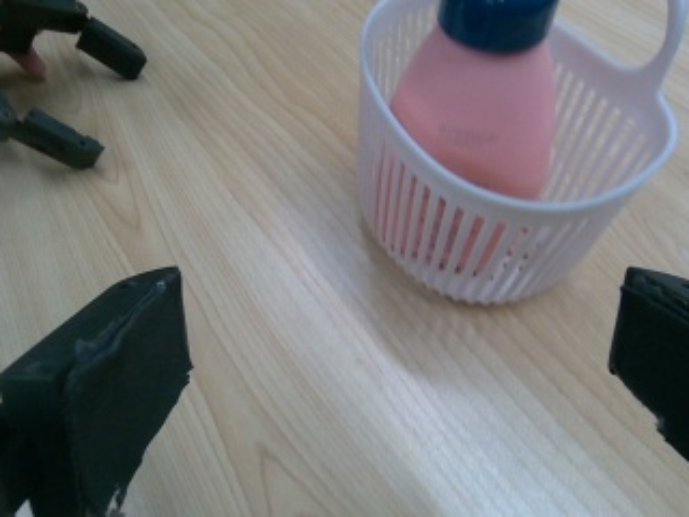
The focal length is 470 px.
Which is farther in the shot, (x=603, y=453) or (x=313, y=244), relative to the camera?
(x=313, y=244)

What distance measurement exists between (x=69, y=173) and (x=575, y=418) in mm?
303

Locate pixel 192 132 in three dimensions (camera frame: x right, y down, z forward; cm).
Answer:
(-9.6, -8.0, 30.0)

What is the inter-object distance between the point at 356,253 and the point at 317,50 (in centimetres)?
18.0

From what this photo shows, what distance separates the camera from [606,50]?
338mm

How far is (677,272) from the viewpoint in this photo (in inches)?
9.29

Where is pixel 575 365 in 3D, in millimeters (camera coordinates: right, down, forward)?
(106, 49, 211)

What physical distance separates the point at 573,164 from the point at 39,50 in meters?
0.377

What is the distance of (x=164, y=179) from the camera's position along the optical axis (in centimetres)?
27.9

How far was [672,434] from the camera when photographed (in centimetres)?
7.6

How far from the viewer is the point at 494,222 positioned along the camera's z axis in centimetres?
15.6

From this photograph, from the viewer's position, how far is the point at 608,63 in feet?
0.582

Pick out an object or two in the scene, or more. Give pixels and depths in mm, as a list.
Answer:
- basket (502,244): 168 mm

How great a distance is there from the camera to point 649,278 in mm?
81

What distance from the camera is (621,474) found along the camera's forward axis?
0.186m

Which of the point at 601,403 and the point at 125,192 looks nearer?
the point at 601,403

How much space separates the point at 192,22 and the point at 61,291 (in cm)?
24.0

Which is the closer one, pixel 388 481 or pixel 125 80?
pixel 388 481
